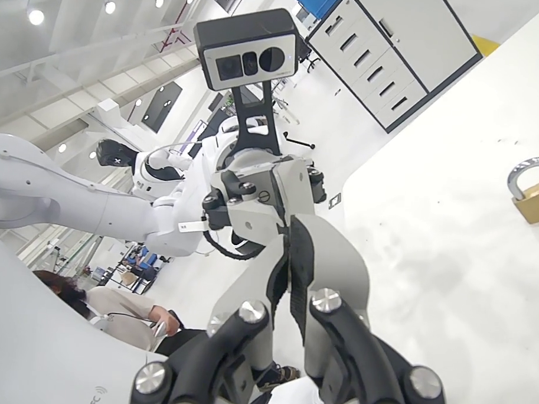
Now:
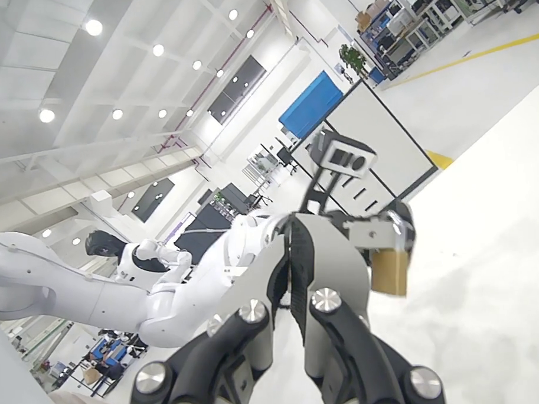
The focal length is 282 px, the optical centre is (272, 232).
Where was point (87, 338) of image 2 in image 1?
[120, 246]
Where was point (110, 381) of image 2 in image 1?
[145, 282]
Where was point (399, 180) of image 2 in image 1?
[434, 72]
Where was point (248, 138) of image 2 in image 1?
hidden
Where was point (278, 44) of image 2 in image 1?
out of view
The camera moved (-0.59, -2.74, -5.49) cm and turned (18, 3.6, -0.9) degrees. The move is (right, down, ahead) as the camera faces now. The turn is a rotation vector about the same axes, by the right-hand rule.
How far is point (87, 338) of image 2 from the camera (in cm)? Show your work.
Match in image 1: (120, 246)
Lens distortion: too large to triangulate
Depth by eye ≈ 592.4 cm
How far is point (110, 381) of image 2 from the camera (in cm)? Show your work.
Match in image 1: (145, 282)
Lens distortion: too large to triangulate
Depth by eye ≈ 467.5 cm
